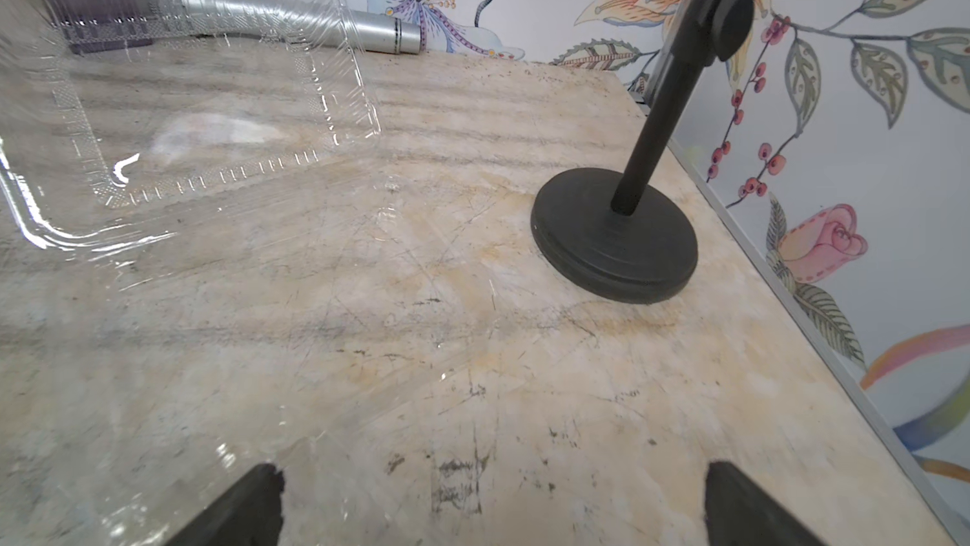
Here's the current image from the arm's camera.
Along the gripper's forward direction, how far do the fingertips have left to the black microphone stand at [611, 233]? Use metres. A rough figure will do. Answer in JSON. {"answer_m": 0.20}
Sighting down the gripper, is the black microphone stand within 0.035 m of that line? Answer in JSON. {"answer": false}
